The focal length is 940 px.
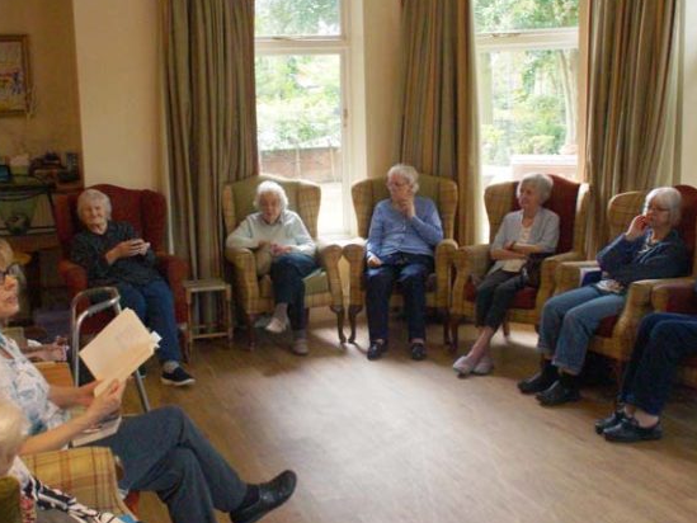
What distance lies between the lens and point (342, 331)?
223 inches

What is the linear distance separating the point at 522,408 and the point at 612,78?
79.4 inches

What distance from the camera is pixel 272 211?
5600mm

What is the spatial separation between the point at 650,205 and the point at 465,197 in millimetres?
1689

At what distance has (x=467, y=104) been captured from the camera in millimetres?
5893

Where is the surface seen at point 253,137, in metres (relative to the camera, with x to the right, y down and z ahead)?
(-0.60, -0.78, 5.89)

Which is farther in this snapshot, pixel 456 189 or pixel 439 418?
pixel 456 189

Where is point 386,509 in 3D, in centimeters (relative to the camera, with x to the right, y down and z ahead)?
(14, 88, 336)

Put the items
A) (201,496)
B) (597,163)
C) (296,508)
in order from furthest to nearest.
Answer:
1. (597,163)
2. (296,508)
3. (201,496)

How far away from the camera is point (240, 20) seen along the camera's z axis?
574 cm

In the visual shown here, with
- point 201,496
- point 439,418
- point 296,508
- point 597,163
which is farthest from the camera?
point 597,163

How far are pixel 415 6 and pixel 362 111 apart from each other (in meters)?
0.77

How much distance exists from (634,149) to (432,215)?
1250mm

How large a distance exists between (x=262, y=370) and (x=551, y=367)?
1591mm

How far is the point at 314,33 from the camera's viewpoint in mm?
6246

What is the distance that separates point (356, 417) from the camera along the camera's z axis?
14.3 feet

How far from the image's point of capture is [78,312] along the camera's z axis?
4.68 m

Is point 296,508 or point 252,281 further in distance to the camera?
point 252,281

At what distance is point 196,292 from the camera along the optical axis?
565cm

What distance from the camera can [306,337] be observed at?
574 cm

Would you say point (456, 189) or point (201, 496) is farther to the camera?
point (456, 189)

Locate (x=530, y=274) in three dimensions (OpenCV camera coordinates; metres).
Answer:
(0.98, 0.07, 5.04)

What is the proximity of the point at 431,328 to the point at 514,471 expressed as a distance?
2384mm
